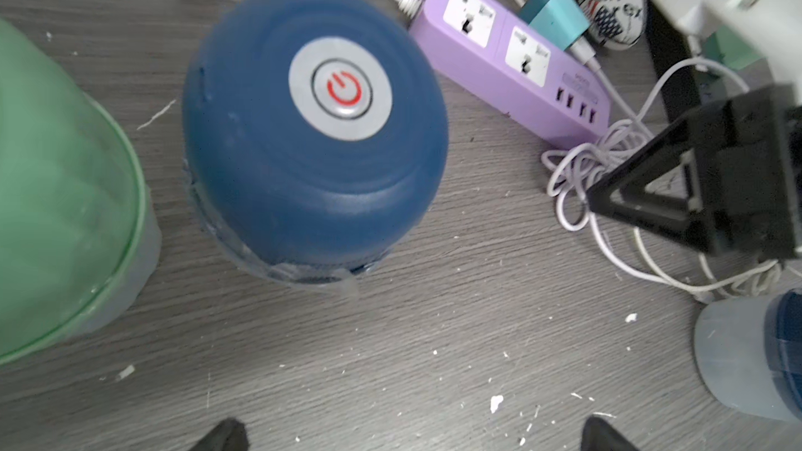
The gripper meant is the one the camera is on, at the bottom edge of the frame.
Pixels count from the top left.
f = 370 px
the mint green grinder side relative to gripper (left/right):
Left.
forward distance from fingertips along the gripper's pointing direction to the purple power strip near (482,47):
20.5 centimetres.
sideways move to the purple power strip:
Right 5.0 centimetres.
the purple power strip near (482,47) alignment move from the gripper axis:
Right 5.0 centimetres, up 7.8 centimetres.
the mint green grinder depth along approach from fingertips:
1.0 centimetres.
